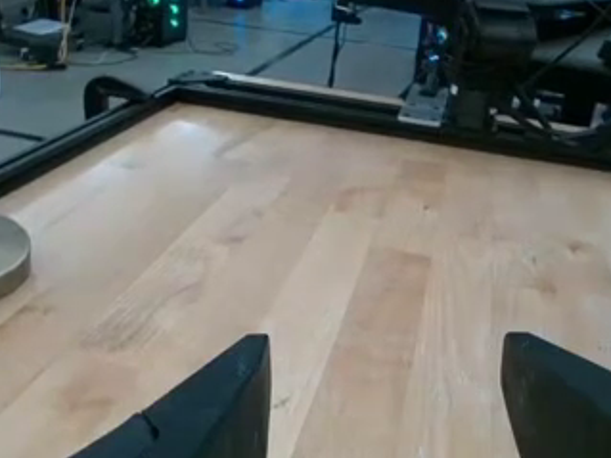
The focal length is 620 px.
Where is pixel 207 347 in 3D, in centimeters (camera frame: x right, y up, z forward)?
(-5.7, -7.0, 36.3)

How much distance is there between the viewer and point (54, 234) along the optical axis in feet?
1.546

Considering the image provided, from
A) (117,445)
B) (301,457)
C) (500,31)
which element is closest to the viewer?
(117,445)

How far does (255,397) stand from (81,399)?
0.260 meters

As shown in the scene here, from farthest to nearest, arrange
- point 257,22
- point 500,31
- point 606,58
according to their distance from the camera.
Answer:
point 257,22 > point 606,58 > point 500,31

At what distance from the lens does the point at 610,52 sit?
872 mm

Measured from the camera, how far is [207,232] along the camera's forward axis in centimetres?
49.0

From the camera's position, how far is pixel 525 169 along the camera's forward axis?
0.682 metres

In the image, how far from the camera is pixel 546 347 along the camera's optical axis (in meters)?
0.094

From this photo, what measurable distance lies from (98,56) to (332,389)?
4.530 meters

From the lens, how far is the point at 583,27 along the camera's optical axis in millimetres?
1037

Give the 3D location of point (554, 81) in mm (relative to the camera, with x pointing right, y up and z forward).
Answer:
(388, 229, 956)

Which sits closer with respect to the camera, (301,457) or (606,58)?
(301,457)

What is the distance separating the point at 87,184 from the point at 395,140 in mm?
357

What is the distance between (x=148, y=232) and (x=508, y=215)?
12.53 inches

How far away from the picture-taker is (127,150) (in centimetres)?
64.0

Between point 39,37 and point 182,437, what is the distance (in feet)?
15.457

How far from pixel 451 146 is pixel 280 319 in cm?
41.6

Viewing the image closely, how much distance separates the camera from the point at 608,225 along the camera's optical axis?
0.563 metres

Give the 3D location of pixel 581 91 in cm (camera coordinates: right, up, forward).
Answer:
(42.1, 21.0, 93.6)

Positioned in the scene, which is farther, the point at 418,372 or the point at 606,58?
the point at 606,58

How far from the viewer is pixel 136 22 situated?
179.93 inches

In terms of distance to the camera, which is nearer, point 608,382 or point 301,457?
point 608,382
